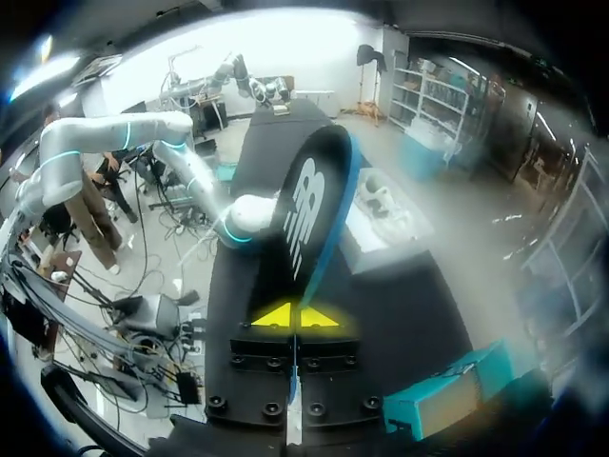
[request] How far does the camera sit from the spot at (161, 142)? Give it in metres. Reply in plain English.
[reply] Its depth is about 0.475 m.
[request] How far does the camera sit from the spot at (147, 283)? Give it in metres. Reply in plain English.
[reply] Its depth is about 1.308 m.
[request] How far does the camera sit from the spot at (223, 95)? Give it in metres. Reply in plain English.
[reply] Its depth is about 3.635 m.
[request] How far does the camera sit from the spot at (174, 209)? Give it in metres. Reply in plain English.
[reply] Its depth is about 1.857 m.
